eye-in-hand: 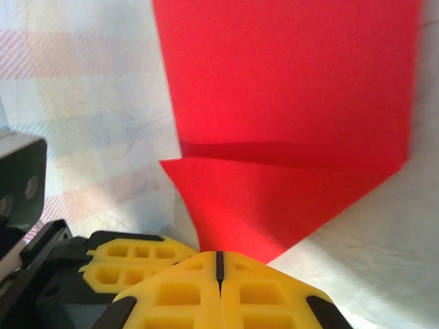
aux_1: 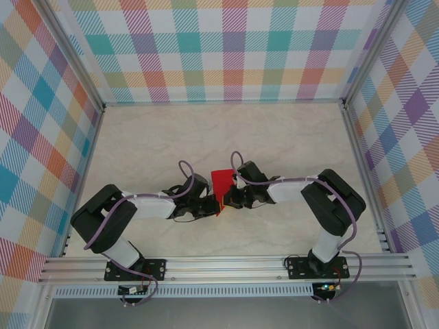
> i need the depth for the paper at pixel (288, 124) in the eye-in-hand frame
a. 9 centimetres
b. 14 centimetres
a
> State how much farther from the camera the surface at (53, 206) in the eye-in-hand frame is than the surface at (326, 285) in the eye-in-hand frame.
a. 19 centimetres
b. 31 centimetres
b
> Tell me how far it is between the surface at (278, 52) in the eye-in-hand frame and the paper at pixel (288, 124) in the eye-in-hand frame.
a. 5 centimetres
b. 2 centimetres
b
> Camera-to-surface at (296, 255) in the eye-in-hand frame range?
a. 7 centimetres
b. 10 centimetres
b
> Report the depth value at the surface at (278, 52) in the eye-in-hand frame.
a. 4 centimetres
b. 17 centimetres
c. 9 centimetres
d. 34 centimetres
c
